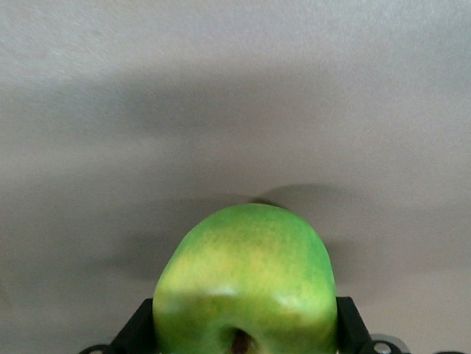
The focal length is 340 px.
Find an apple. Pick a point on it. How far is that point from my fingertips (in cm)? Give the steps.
Where the fingertips would meet: pixel (249, 308), depth ≈ 16.4 cm
Apple: pixel (245, 295), depth ≈ 12.2 cm
Ahead = object depth − fingertip depth = 12.2 − 16.4 = -4.2 cm
Right of the fingertips ≈ 0.1 cm
Down from the fingertips ≈ -2.0 cm
Total distance = √(ahead² + right² + down²) = √((-4.2)² + 0.1² + (-2.0)²) = 4.7 cm
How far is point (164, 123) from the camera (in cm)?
17.1
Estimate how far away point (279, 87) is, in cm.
16.1
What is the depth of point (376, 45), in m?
0.15
